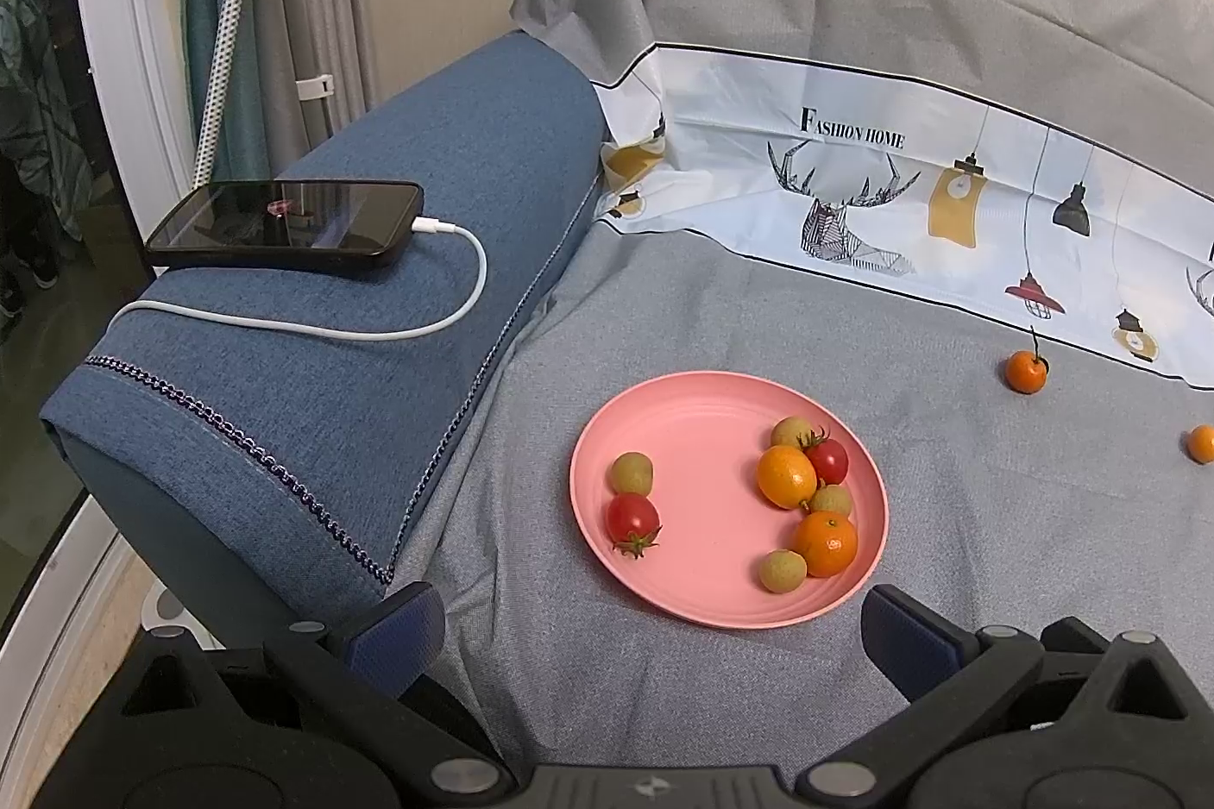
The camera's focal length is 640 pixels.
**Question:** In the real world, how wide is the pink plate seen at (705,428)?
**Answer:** 19.8 cm

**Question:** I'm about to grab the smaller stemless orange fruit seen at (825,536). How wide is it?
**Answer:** 3.5 cm

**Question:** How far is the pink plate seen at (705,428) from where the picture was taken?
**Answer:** 43.8 cm

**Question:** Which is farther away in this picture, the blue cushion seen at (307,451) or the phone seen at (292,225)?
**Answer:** the phone

